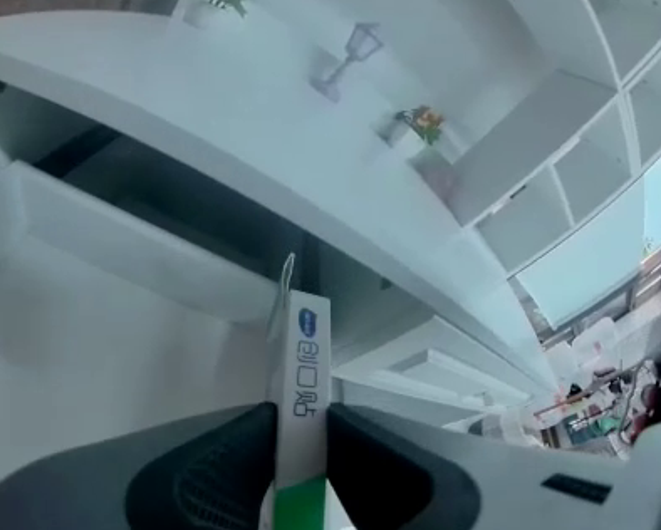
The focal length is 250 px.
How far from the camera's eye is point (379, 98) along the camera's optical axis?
600 millimetres

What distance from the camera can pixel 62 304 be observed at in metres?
0.155

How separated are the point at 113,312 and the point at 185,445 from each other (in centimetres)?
21.5

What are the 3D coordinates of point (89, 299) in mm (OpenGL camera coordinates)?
(-228, -30, -176)

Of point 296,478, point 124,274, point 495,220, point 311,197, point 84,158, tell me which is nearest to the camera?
point 296,478

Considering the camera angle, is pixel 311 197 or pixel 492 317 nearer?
pixel 311 197

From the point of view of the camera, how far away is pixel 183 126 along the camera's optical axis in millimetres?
90

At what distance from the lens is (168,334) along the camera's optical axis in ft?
0.710

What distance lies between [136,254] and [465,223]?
0.639 meters

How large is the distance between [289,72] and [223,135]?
19.37 inches

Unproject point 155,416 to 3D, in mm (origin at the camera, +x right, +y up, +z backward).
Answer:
(-155, -137, -171)

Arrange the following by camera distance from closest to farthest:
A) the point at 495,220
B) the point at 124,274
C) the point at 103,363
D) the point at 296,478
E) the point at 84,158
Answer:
the point at 296,478 < the point at 103,363 < the point at 124,274 < the point at 84,158 < the point at 495,220

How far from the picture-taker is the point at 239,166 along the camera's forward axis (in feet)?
0.339

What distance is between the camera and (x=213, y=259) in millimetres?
211

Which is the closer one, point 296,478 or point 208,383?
point 296,478

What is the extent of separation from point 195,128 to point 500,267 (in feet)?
2.780

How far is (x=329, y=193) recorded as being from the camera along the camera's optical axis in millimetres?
140

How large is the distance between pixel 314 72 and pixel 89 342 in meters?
0.642

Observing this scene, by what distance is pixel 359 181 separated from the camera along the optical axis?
203 mm

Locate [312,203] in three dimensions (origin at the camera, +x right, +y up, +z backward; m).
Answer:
(-0.008, 0.029, -0.120)

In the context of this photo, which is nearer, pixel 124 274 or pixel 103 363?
pixel 103 363

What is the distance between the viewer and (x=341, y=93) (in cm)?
54.0

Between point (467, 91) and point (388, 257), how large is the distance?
2.562ft
